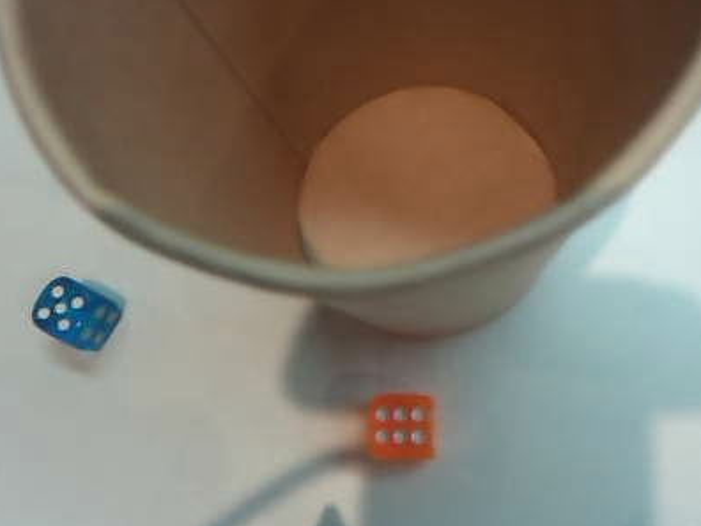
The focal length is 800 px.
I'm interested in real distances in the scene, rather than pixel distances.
The straight-line distance between the spot at pixel (652, 266) and the spot at pixel (59, 231) is 12 cm.
From the viewpoint of this photo, the spot at pixel (369, 425) is 15 cm away.
Between the spot at pixel (284, 523) and the spot at pixel (567, 224), the lens is nearest to the spot at pixel (567, 224).
From the lens, the spot at pixel (652, 266) is about 15 cm away.
The spot at pixel (59, 231) and the spot at pixel (179, 45) differ in depth, and the closer of them is the spot at pixel (179, 45).
